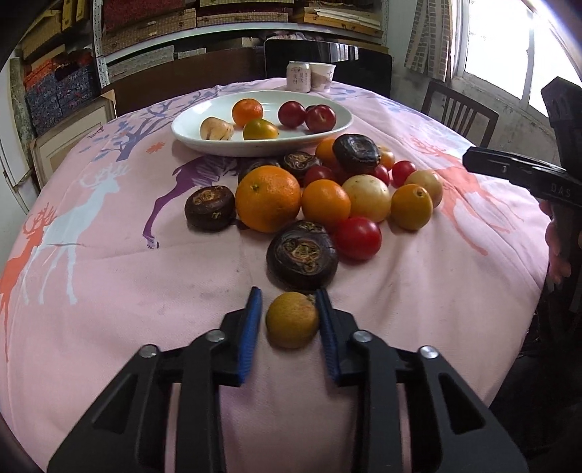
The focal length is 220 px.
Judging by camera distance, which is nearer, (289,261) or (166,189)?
(289,261)

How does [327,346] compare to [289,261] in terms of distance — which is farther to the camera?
[289,261]

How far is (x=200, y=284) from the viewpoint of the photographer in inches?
5.27

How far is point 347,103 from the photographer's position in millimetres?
419

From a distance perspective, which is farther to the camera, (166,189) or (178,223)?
(166,189)

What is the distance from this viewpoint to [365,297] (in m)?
0.127

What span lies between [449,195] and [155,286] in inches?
11.48

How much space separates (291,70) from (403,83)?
139.0cm

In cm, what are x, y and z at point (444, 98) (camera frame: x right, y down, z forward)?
(106.9, -96.4, 101.4)

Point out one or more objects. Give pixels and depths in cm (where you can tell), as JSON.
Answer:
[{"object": "bench", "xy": [109, 276], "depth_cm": 12.9}, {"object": "wooden chair", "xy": [460, 108]}, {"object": "small yellow-brown fruit", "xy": [292, 320], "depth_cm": 10.0}]

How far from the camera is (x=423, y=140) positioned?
0.317 metres

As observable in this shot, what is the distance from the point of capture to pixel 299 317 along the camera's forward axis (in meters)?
0.100

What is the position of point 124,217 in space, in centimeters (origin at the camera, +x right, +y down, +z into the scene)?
(-15.8, -2.1, 17.5)

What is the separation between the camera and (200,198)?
0.162 m

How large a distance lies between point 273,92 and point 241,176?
28.4 cm

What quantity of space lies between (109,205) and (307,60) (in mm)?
3082

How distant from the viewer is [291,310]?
0.334ft

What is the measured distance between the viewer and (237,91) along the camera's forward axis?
0.513 metres
